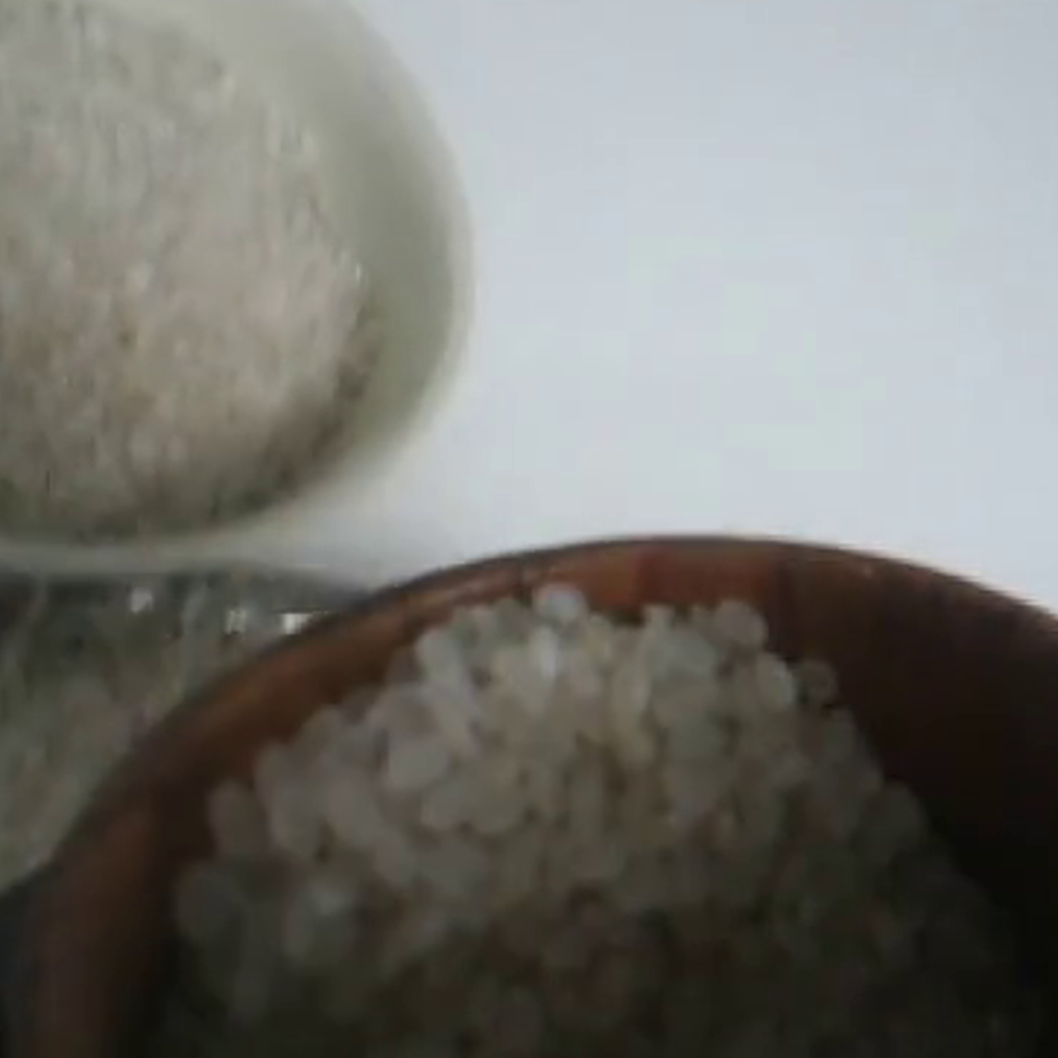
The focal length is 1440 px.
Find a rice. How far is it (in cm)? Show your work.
Location: (542, 881)
Opposite edges: (181, 951), (1008, 947)
Span in the image = √((1008 - 181)² + (951 - 947)²) = 827 px
Actual span ≈ 6.0 cm
Depth = focal length · actual span / span in the image = 1440 · 6.0 / 827 = 10.4 cm
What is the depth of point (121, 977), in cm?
8.5
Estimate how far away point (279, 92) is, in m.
0.248
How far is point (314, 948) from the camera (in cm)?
9.3
